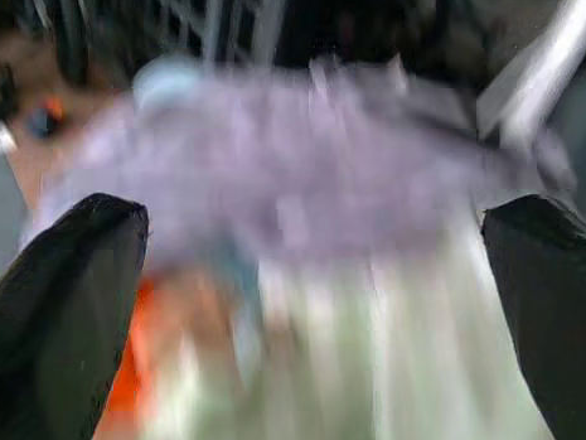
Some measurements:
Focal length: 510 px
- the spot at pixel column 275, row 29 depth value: 102 centimeters
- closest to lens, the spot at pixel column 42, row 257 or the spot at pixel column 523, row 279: The spot at pixel column 42, row 257
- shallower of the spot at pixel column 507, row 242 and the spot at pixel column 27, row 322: The spot at pixel column 27, row 322
